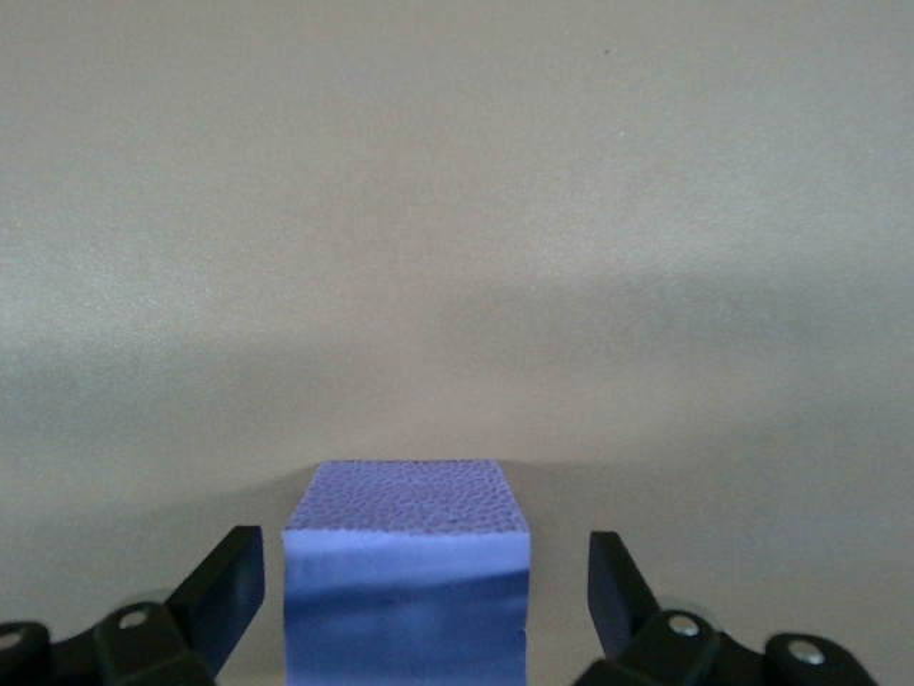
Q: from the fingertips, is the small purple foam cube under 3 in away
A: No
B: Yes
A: B: Yes
